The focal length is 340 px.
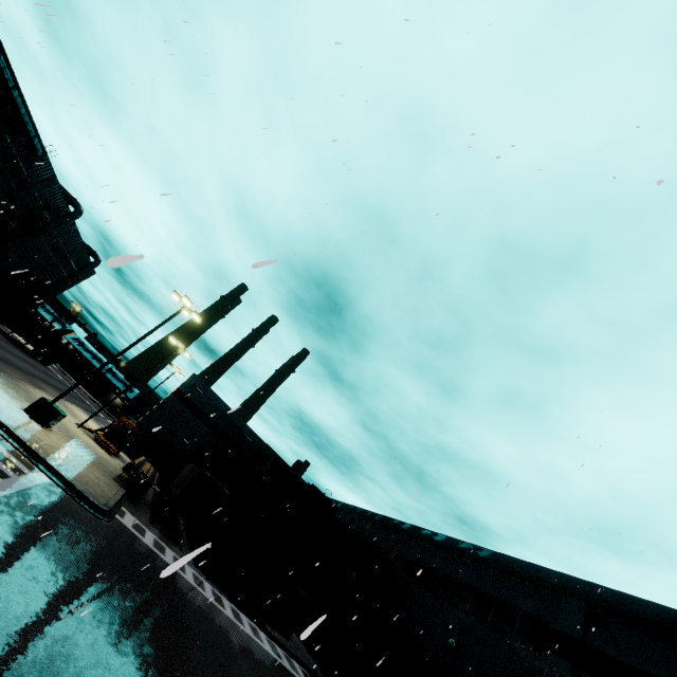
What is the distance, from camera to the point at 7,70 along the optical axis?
2595cm

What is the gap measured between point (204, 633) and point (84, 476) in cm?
911

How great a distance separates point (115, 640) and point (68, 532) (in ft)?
14.4

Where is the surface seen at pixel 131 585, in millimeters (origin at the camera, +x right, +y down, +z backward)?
(-6682, 7981, -10938)

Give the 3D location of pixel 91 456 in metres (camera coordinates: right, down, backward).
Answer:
(-15.72, 7.51, -21.55)

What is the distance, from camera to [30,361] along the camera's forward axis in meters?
43.0

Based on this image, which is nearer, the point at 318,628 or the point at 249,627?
the point at 249,627

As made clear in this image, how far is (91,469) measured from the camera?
18641 mm

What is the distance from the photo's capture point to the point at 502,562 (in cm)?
1939

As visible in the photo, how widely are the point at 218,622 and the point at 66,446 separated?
39.6 ft

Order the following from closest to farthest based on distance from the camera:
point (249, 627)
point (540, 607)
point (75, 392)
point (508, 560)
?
point (540, 607) → point (249, 627) → point (508, 560) → point (75, 392)

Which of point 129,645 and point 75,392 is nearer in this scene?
point 129,645

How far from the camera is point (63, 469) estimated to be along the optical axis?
47.8 ft

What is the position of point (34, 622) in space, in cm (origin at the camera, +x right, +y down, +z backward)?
(-564, 527, -628)

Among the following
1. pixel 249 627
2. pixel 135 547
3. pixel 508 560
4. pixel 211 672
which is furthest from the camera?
pixel 508 560

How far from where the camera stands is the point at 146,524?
63.8 ft

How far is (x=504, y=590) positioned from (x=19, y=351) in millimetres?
56107

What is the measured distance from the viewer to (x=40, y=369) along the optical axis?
4450 centimetres

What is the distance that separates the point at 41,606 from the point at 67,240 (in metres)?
55.4

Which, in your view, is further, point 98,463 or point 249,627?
point 98,463

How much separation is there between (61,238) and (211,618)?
52.4 meters

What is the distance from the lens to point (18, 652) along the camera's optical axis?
5473mm

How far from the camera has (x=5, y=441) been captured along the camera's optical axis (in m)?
12.9
